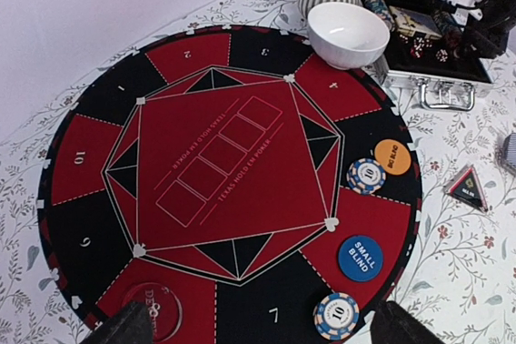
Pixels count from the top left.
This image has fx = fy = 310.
(1) how much further forward from the gripper tips to the white bowl at (349, 35)
Use inches. Number only.
Solution: 15.5
(2) How far the fingers are from the orange disc at (391, 153)? Use inches. Number only.
Solution: 12.3
(3) How much should the claw move across and up or down to aim at the white bowl at (349, 35)? Use inches.
Solution: 5.0 right, 3.0 up
